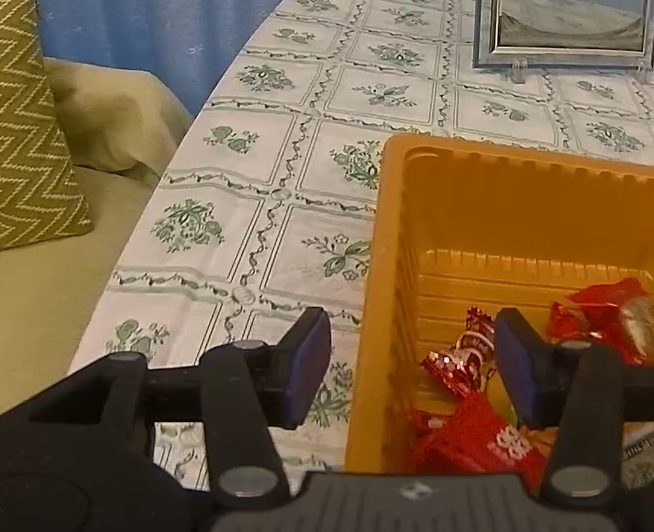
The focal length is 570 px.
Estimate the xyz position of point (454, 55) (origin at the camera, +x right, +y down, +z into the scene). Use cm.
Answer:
(12.0, -20.3, 50.9)

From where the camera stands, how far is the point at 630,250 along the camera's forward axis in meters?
0.324

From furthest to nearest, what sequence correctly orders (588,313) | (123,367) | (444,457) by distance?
(588,313) → (444,457) → (123,367)

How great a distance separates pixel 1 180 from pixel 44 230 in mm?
100

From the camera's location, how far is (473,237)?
13.13 inches

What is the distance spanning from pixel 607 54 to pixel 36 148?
2.437ft

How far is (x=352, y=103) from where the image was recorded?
0.439 m

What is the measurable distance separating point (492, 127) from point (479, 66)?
101mm

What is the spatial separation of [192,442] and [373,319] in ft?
0.351

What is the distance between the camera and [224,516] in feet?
0.200

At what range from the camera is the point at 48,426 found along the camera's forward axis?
0.074 m

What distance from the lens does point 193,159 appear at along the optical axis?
0.391 meters

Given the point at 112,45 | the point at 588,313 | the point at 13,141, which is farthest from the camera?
the point at 112,45

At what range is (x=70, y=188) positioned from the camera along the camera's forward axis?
78.0cm

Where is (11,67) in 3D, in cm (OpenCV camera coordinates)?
(-45.0, -25.1, 66.5)

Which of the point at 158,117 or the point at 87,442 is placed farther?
the point at 158,117

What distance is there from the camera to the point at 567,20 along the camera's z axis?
1.544ft

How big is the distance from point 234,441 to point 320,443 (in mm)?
192

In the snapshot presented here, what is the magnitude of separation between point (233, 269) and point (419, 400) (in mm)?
131

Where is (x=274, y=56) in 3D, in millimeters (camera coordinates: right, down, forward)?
(-52, -188, 490)

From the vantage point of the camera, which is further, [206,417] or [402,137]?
[402,137]

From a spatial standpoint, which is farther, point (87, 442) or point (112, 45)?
point (112, 45)

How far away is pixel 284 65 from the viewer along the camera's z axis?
0.478 meters
